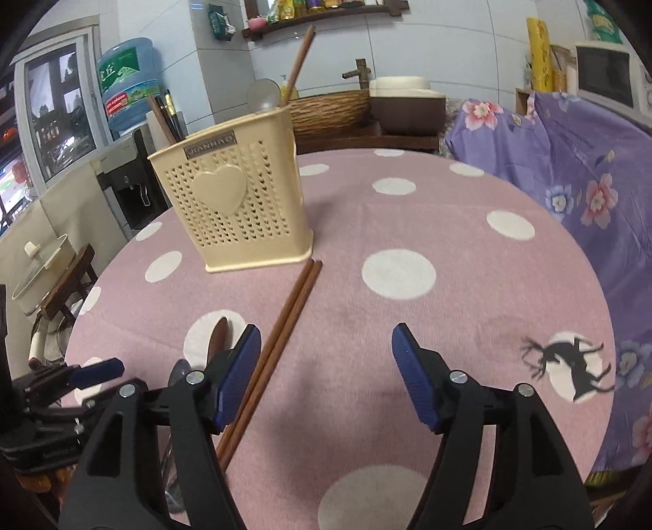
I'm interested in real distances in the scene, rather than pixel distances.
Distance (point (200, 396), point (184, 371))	11.9 cm
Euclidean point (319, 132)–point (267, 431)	83.0 cm
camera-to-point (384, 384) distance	15.2 cm
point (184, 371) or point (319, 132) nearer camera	Point (184, 371)
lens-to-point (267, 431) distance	13.5 cm
